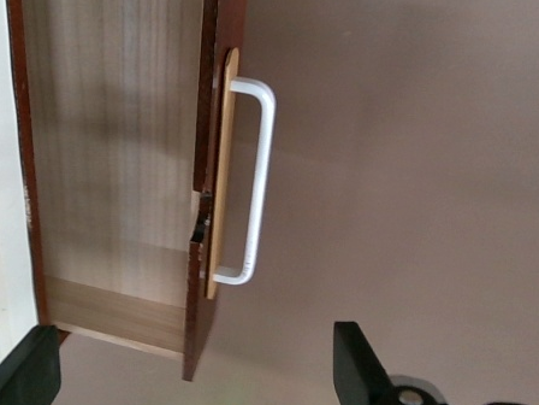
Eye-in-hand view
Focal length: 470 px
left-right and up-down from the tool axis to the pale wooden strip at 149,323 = 5.8 centimeters left and 14.2 centimeters down.
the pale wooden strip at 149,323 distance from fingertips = 29.1 centimeters.
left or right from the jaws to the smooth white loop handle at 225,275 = Right.
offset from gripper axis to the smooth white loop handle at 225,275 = 1.2 centimeters right and 7.9 centimeters down.
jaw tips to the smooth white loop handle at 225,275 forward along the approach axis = 21.0 centimeters.
